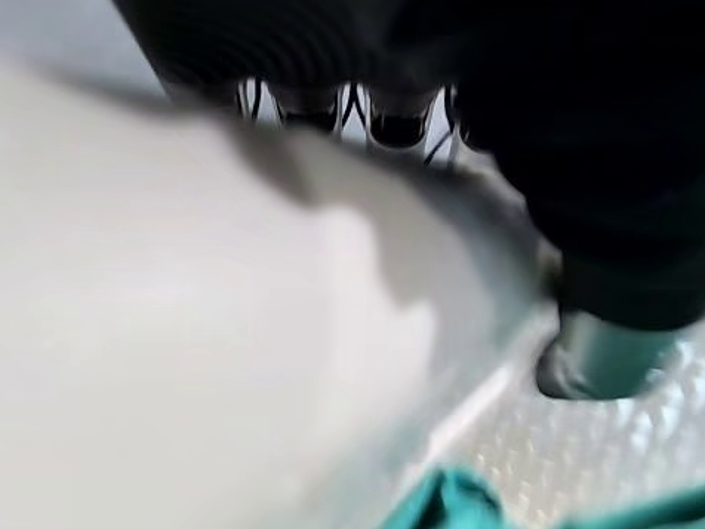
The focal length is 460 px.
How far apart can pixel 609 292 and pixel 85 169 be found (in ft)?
0.307

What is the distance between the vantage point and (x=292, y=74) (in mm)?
74

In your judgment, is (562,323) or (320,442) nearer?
(562,323)

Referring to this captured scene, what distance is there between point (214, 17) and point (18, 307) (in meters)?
0.051

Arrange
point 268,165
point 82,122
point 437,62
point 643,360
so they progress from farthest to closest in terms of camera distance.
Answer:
1. point 268,165
2. point 82,122
3. point 643,360
4. point 437,62

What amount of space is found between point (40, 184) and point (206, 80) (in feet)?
0.115

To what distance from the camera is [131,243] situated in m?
0.091

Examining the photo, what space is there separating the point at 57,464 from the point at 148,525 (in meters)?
0.017

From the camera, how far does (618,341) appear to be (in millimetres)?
71

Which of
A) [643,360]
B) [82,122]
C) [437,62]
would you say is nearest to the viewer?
[437,62]

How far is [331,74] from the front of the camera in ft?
0.237

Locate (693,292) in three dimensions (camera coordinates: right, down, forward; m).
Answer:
(0.044, 0.004, 0.059)

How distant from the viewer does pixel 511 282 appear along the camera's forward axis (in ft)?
0.337

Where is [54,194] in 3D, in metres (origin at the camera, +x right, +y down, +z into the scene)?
(-0.052, -0.012, 0.087)

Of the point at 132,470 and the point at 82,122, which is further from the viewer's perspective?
the point at 82,122

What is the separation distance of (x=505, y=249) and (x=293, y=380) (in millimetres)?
53

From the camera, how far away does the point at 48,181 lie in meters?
0.088

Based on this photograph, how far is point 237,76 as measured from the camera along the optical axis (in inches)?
3.15

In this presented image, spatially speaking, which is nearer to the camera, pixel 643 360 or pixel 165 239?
pixel 643 360

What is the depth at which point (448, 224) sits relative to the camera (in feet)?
0.341

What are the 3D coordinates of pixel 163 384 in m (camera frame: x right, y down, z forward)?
(-0.031, 0.020, 0.076)

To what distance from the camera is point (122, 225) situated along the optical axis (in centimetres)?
9.2

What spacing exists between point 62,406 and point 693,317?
91 mm
